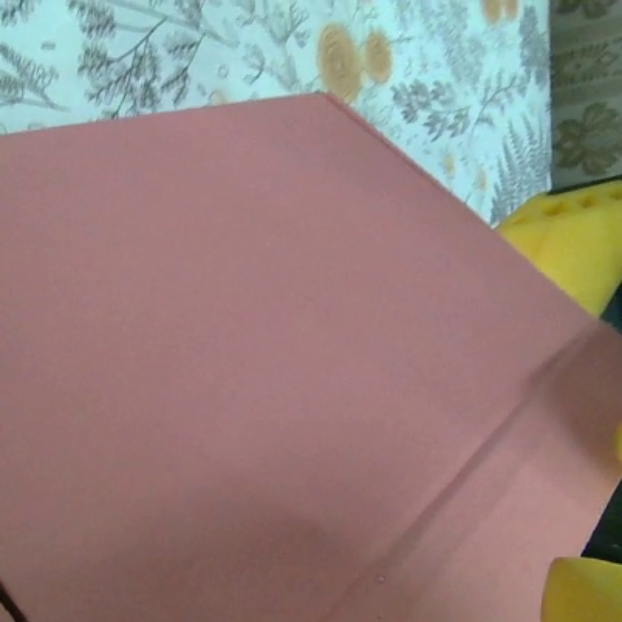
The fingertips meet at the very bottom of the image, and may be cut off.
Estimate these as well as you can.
For this image, determine the depth of the paper box at (231, 437). Use m. Roughly is fine. -> 0.11 m
